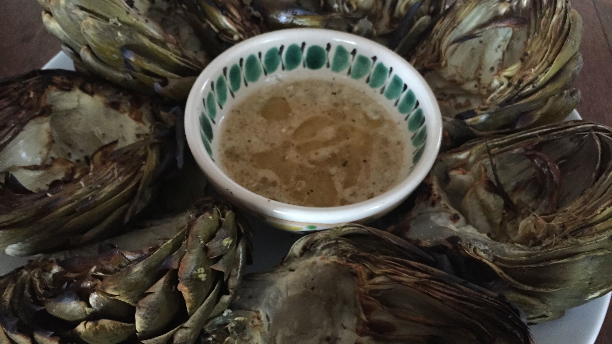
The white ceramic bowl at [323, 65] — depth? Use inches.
Roughly 13.4in.
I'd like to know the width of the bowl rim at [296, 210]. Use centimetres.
Roughly 10.7cm.
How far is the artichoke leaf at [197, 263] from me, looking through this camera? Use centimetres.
Roughly 23.9cm.
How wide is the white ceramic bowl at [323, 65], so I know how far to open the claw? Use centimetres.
Roughly 11.9cm.
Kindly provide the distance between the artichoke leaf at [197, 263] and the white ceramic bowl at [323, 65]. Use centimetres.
Roughly 14.1cm.
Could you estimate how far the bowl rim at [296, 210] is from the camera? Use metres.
Roughly 0.270m.
